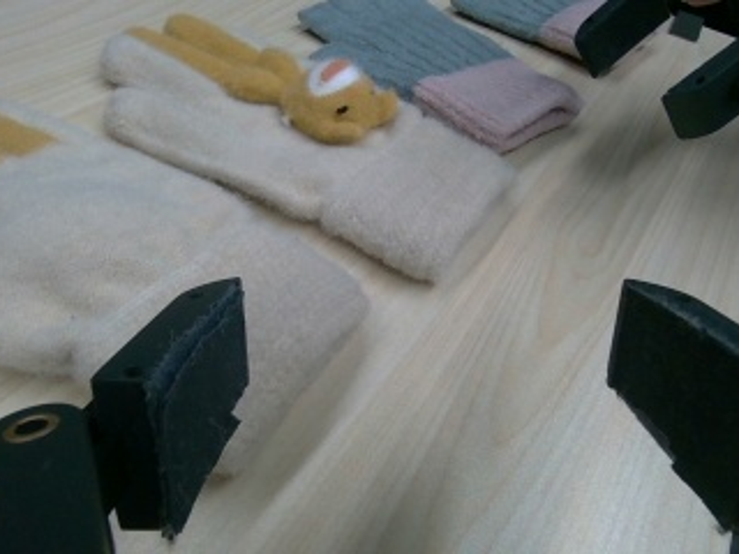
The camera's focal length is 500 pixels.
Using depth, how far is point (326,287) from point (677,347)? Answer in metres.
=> approx. 0.100 m
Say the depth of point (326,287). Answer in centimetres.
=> approx. 15.5 cm
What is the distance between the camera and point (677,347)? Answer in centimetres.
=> approx. 7.5 cm
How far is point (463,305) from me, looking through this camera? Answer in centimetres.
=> approx. 17.9 cm
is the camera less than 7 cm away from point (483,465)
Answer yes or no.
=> no
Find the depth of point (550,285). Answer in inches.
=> approx. 7.5 in
